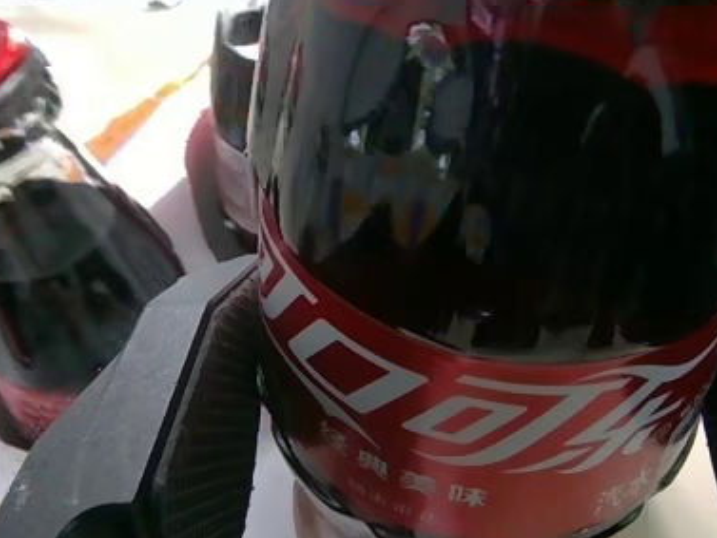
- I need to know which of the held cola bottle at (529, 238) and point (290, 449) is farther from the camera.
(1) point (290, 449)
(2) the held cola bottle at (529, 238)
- 1
